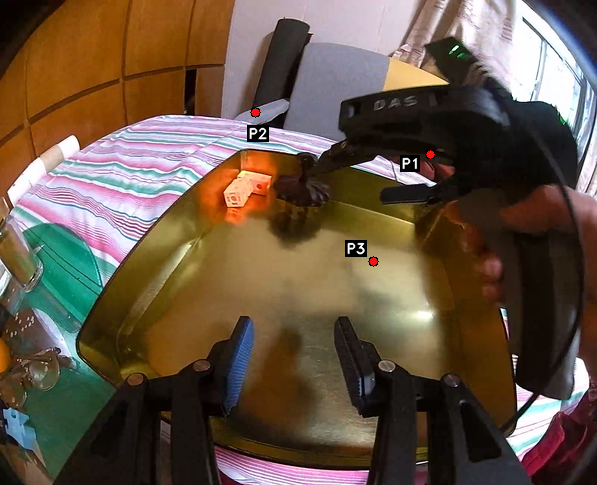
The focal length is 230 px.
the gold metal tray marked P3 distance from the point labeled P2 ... 25.9 inches
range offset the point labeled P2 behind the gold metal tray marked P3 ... 16.0 inches
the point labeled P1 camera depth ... 4.1 inches
